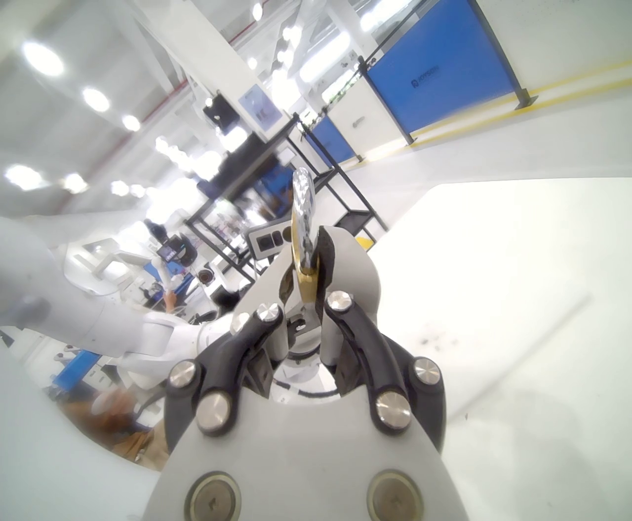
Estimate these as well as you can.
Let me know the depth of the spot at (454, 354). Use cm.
33.7 centimeters.
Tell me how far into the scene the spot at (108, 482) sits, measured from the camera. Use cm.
17.1 centimeters.
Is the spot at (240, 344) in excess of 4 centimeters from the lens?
Yes.
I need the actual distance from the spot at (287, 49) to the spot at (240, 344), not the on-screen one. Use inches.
220.7 inches.
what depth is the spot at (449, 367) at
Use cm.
32.9 centimeters.
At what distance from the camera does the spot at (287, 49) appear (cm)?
422.8 centimeters.
